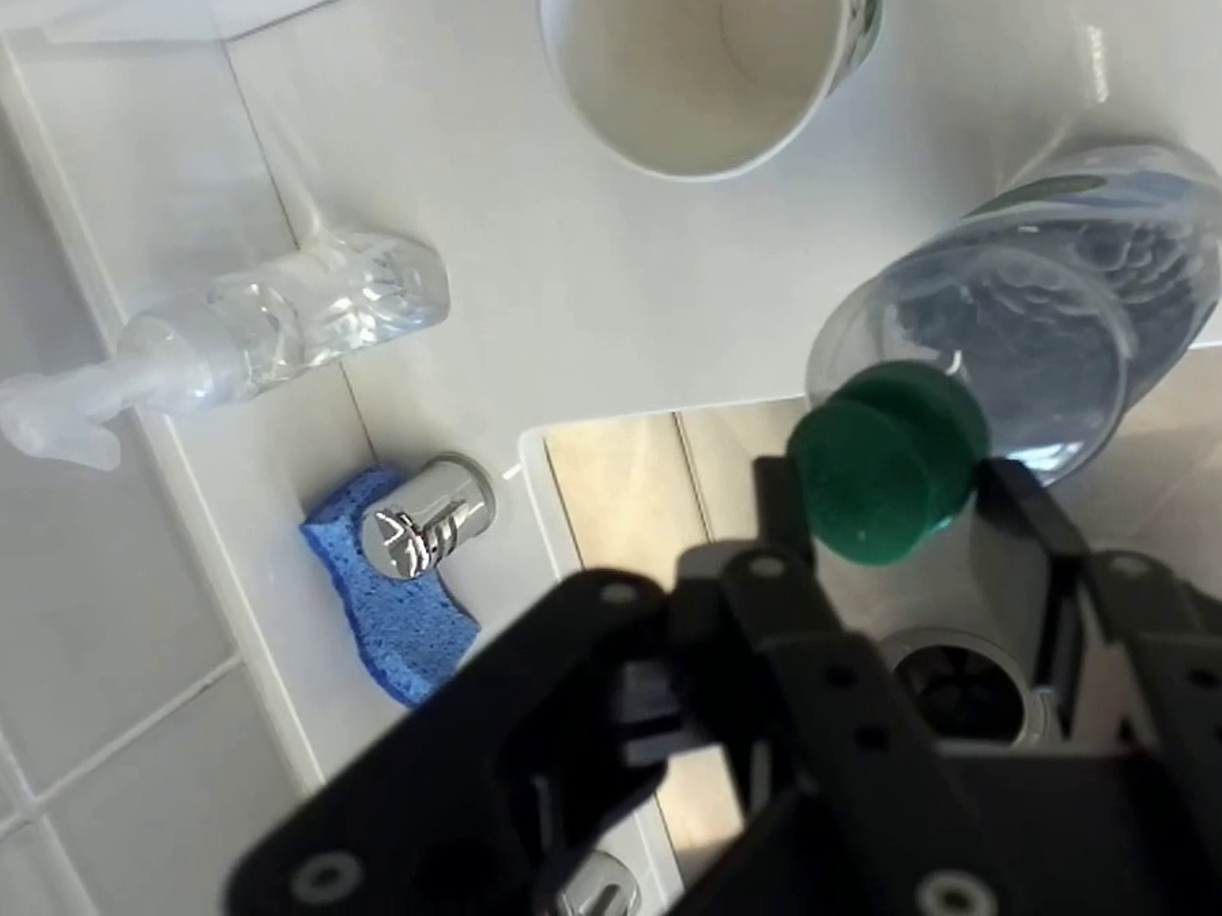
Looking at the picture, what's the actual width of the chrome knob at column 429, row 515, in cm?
4.1
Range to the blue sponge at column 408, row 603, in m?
0.502
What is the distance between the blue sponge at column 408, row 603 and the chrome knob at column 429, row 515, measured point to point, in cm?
5.8
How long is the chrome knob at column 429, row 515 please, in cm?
7.1
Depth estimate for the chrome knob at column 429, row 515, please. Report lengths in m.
0.474
